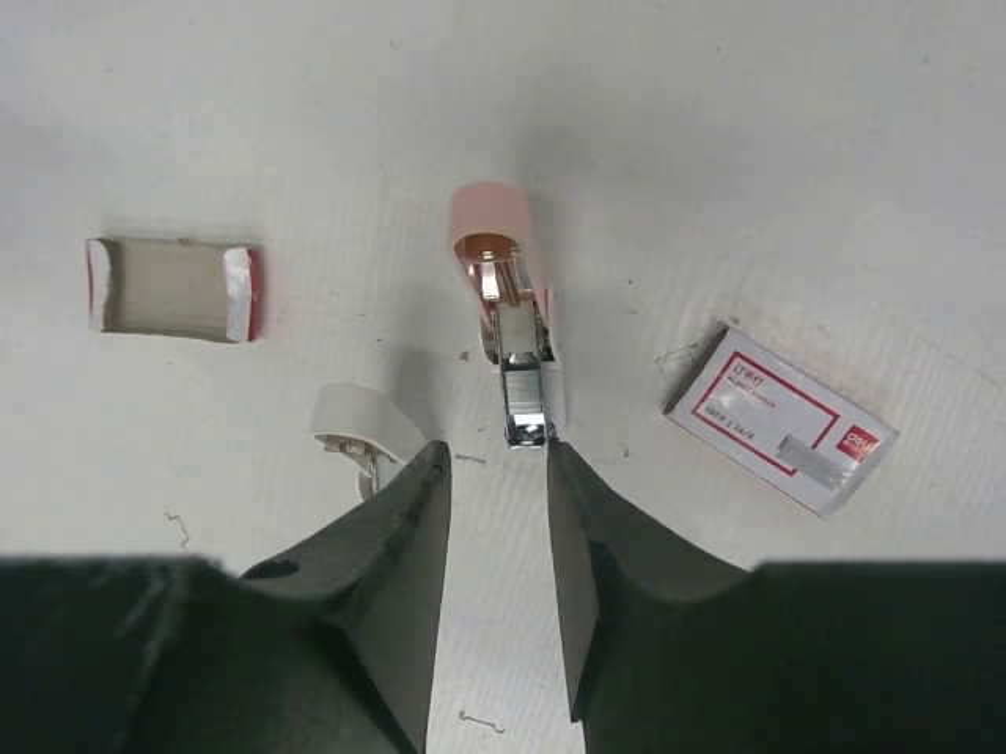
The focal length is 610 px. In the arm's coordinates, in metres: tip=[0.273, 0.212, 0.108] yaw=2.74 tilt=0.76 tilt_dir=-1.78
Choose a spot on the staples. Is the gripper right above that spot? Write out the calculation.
Staples: pixel (170, 288)
Where the gripper would land: (538, 402)
Offset right in the image ≈ -0.155 m
Offset up in the image ≈ 0.041 m
Image right, in the arm's axes = (cos(yaw), sin(yaw)) = (cos(2.74), sin(2.74)) = (-0.920, 0.391)
Image up, in the arm's axes = (-sin(yaw), cos(yaw)) = (-0.391, -0.920)
Move = offset right · image right + offset up · image up = -0.155 · (-0.920, 0.391) + 0.041 · (-0.391, -0.920) = (0.127, -0.098) m
Goal = tip + move = (0.273, 0.212) + (0.127, -0.098) = (0.400, 0.114) m
Length of the move = √(0.127² + (-0.098)²) = 0.160 m
Lined up (within 0.02 m)? 0.160 ≥ 0.02, so no
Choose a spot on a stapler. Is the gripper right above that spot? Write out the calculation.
Stapler: pixel (516, 338)
Where the gripper would land: (538, 402)
Offset right in the image ≈ -0.008 m
Offset up in the image ≈ 0.023 m
Image right, in the arm's axes = (cos(yaw), sin(yaw)) = (cos(2.74), sin(2.74)) = (-0.920, 0.391)
Image up, in the arm's axes = (-sin(yaw), cos(yaw)) = (-0.391, -0.920)
Move = offset right · image right + offset up · image up = -0.008 · (-0.920, 0.391) + 0.023 · (-0.391, -0.920) = (-0.002, -0.024) m
Goal = tip + move = (0.273, 0.212) + (-0.002, -0.024) = (0.271, 0.188) m
Length of the move = √((-0.002)² + (-0.024)²) = 0.024 m
Lined up (within 0.02 m)? 0.024 ≥ 0.02, so no
